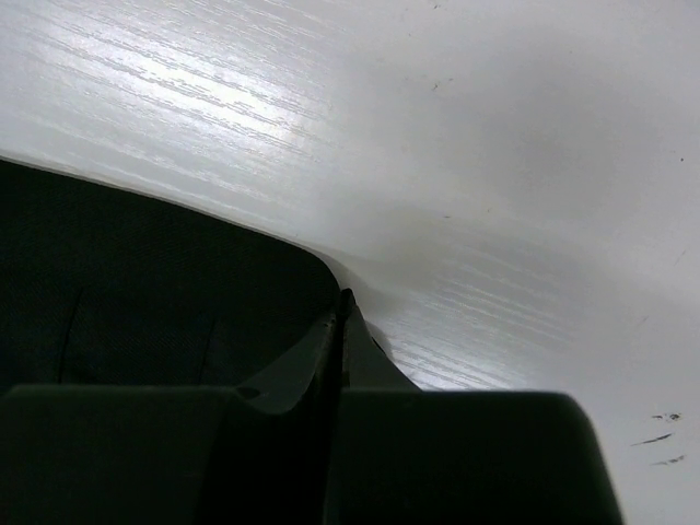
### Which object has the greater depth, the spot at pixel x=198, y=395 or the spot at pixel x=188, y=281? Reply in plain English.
Depth comparison of the spot at pixel x=198, y=395 and the spot at pixel x=188, y=281: the farther is the spot at pixel x=188, y=281.

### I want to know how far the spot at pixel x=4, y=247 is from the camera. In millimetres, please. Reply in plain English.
The range from the camera to the spot at pixel x=4, y=247 is 140 millimeters.

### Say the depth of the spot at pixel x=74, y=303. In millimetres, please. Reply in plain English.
As far as I can tell, the spot at pixel x=74, y=303 is 146 millimeters from the camera.

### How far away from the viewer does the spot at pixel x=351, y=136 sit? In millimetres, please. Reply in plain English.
Seen from the camera, the spot at pixel x=351, y=136 lies at a depth of 134 millimeters.

